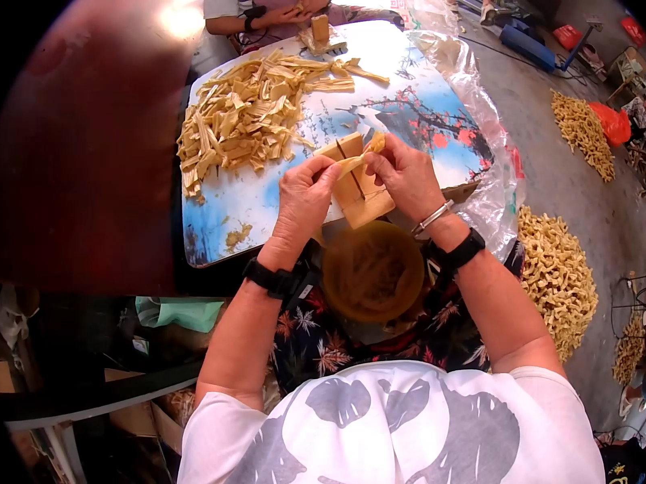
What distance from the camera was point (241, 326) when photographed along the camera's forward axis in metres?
0.27

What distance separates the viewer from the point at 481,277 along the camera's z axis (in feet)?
0.79

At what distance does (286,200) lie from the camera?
29.2 cm

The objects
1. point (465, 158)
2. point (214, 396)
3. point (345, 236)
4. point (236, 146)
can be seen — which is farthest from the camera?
point (345, 236)

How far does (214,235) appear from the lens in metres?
0.41

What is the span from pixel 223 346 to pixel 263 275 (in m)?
0.10

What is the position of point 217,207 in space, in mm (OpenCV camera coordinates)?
(-192, -65, 423)

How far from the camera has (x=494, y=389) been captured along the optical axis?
177mm

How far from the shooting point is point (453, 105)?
0.39 meters

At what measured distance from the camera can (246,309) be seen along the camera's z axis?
27.0 cm

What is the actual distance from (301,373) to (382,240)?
0.47m

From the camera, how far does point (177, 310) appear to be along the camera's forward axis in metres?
0.57

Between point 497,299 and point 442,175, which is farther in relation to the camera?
point 442,175

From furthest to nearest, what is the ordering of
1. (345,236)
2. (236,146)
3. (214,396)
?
(345,236) > (236,146) > (214,396)

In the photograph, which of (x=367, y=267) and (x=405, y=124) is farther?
(x=367, y=267)

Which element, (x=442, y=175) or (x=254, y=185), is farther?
(x=254, y=185)

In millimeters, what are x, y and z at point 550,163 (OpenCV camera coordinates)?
(1009, -396, 729)

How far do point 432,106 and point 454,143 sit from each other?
94 millimetres

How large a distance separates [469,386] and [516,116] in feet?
4.01

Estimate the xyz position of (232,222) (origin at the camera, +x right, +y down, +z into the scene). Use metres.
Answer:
(-0.156, -0.036, 0.410)

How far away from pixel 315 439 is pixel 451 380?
0.603 feet

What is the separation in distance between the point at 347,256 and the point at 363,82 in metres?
0.45

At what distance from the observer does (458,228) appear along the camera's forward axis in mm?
250
